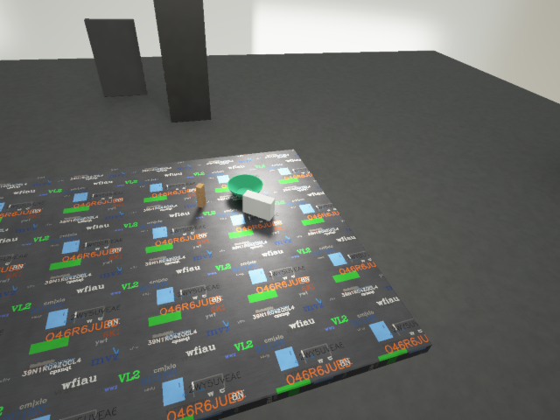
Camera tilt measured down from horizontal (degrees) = 39
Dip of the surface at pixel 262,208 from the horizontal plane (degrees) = 90
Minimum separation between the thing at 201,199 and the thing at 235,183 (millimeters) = 63
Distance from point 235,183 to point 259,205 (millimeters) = 143
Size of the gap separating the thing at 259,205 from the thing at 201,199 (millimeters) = 102
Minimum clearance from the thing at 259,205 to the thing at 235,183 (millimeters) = 9
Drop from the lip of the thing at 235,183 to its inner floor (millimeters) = 28
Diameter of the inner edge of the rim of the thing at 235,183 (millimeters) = 92
